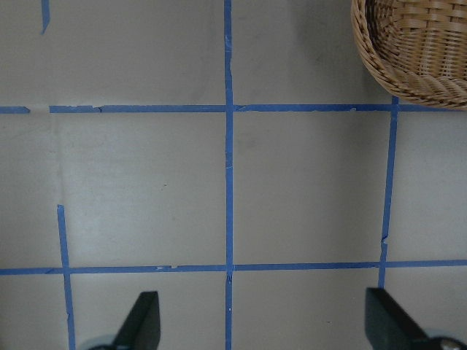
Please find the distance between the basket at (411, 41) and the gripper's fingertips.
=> Looks like 44.1 cm.
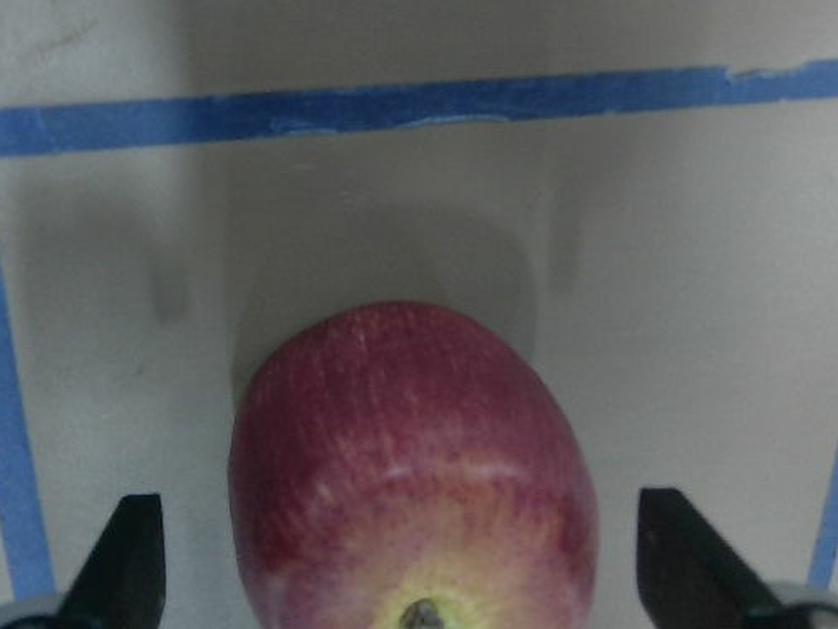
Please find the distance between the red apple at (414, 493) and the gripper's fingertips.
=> Looks like 2.9 cm.
